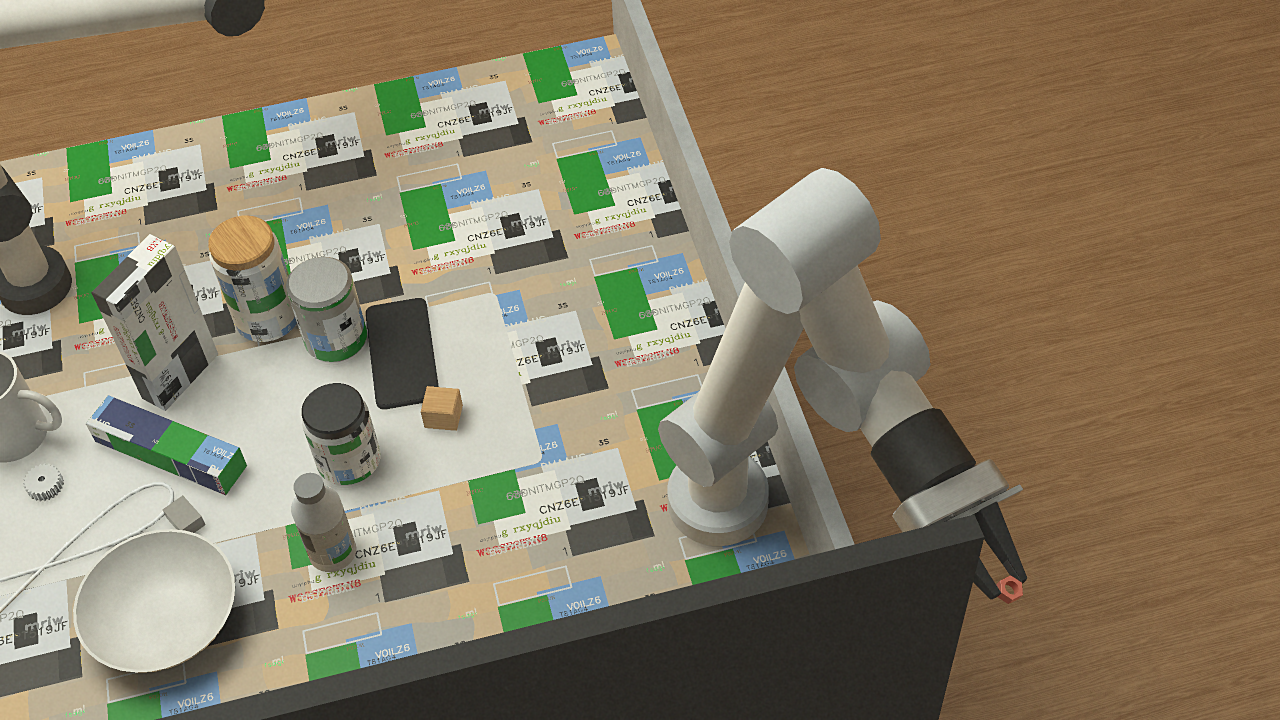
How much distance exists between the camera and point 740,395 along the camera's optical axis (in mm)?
1535

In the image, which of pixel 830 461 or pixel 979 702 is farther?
pixel 830 461

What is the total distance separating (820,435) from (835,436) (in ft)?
0.079

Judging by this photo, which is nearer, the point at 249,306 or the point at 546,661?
the point at 546,661

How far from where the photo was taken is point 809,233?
1.293 metres

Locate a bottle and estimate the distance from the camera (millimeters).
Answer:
[322,524], 1694 millimeters

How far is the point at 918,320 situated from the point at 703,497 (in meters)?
1.170

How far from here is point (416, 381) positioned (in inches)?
74.90

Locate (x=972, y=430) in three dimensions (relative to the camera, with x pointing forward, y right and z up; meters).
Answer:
(2.676, 0.535, -0.113)

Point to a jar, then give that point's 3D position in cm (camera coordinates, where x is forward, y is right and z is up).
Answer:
(252, 277), at (185.7, -43.3, 9.2)

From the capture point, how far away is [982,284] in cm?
285.5

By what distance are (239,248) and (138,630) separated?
0.430m

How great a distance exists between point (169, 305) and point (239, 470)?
19.7 centimetres

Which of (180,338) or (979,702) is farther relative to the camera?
(979,702)

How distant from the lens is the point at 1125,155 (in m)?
3.022

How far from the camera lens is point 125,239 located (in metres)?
2.061

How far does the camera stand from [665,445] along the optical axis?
1.694 m

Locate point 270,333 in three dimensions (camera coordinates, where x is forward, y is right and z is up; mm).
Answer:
(1938, -431, 31)

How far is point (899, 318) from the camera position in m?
1.468
